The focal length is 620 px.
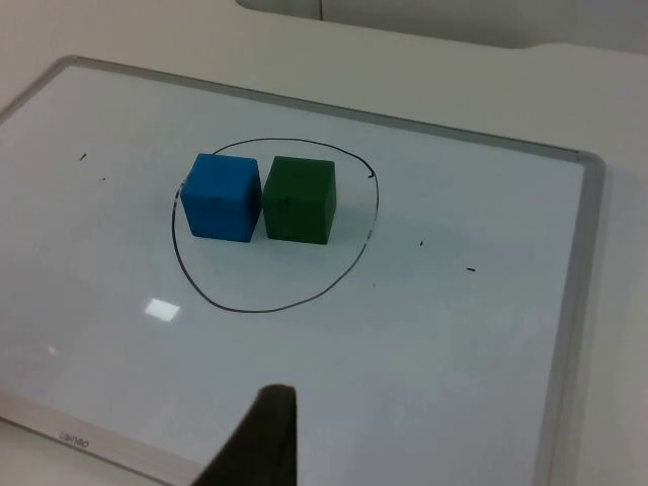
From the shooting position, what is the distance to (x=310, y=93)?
2.152 ft

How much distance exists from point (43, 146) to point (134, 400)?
12.35 inches

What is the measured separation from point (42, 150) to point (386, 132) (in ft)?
1.096

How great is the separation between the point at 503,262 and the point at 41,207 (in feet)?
1.309

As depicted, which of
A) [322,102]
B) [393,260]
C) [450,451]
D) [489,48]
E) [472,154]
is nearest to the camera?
[450,451]

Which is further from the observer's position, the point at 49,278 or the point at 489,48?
the point at 489,48

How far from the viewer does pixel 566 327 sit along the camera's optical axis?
1.462 feet

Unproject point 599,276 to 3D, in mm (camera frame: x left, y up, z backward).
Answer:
(-213, -13, -479)

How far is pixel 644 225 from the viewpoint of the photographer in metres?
0.514

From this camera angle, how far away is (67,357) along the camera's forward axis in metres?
0.444

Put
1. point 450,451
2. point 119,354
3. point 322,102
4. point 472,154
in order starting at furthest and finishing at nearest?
point 322,102
point 472,154
point 119,354
point 450,451

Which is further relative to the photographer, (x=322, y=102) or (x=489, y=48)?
(x=489, y=48)

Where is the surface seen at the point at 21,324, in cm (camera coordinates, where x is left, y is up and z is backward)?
(22.5, -4.8, -46.5)

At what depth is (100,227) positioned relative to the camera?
530 millimetres

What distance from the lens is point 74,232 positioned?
52.7cm

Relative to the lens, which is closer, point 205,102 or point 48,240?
point 48,240

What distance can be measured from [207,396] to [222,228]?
0.144 m

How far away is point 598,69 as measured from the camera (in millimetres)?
670

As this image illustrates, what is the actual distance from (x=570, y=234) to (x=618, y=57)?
296 millimetres

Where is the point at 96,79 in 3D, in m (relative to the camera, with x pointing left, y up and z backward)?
(0.248, 0.199, -0.682)

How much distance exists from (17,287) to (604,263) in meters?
0.461

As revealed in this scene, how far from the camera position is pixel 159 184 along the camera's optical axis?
0.563m

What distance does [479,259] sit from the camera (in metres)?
0.490
